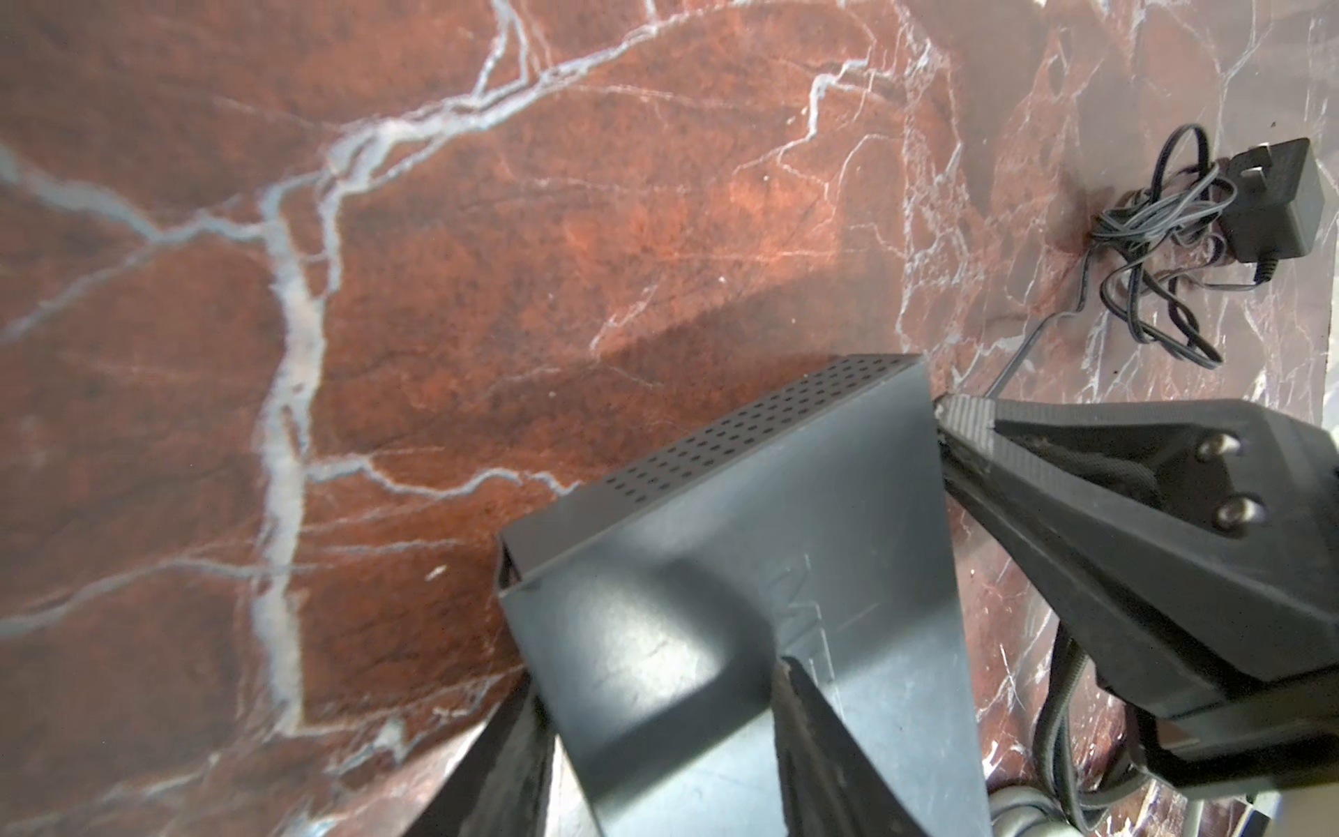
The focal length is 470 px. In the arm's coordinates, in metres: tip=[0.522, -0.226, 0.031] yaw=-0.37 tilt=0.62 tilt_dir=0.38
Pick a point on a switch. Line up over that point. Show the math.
Switch: pixel (724, 579)
Going straight down, the gripper lands at: (662, 689)
Offset right in the image: about 0.008 m
Offset up in the image: about 0.023 m
Image right, in the arm's axes = (cos(yaw), sin(yaw)) = (cos(-0.37), sin(-0.37)) = (0.932, -0.362)
Image up, in the arm's axes = (-sin(yaw), cos(yaw)) = (0.362, 0.932)
Move = offset right * image right + offset up * image up = 0.008 * (0.932, -0.362) + 0.023 * (0.362, 0.932) = (0.016, 0.019) m
Goal = tip + move = (0.522, -0.226) + (0.016, 0.019) = (0.538, -0.207) m
Distance to move = sqrt(0.016^2 + 0.019^2) = 0.025 m
Lined up to begin with (within 0.02 m)? 0.025 >= 0.02, so no
